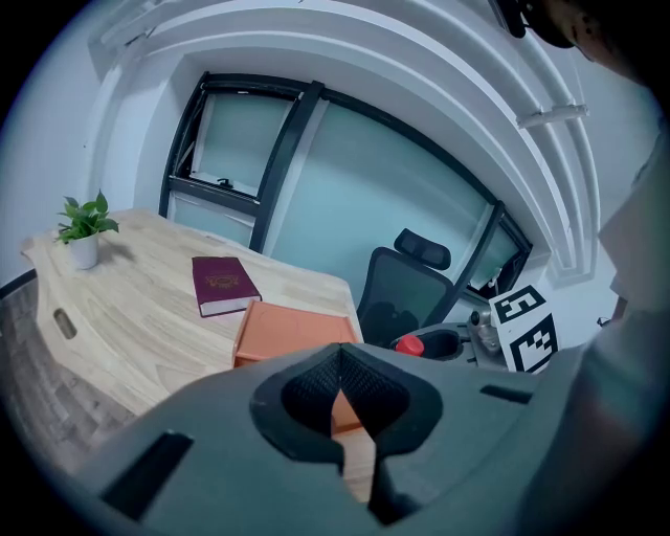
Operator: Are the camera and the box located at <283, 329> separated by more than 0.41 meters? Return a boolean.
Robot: false
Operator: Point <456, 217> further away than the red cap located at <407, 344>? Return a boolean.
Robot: true
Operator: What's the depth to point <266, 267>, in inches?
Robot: ~24.9 inches
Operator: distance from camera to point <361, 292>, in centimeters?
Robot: ~126.2 centimeters
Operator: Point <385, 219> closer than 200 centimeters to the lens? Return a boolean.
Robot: true
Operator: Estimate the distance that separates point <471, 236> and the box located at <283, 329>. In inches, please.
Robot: ~62.9 inches
